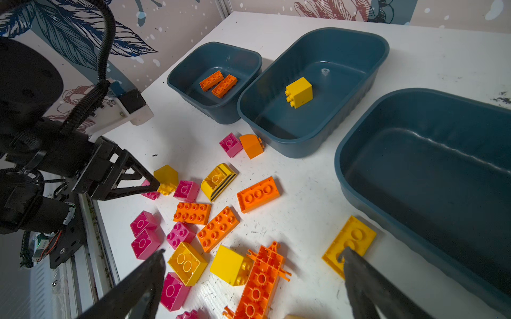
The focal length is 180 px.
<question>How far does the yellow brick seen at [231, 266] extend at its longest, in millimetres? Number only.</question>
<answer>48</answer>
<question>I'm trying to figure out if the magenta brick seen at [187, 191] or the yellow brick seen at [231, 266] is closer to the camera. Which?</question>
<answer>yellow brick</answer>
